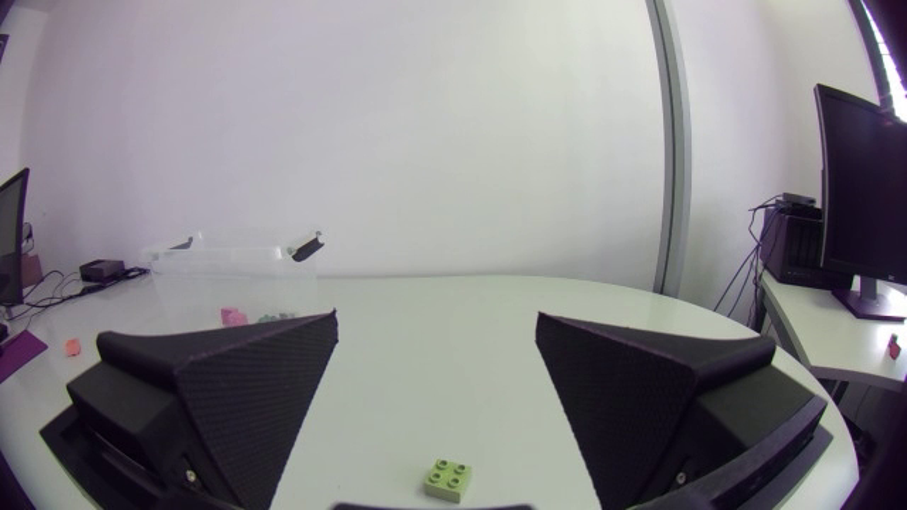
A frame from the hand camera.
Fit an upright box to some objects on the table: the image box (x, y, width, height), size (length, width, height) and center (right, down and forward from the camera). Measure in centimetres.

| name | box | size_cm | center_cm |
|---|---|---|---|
| light green toy brick | [424, 459, 48, 44] | [3.2, 3.1, 2.3] | [-0.1, 19.3, 22.3] |

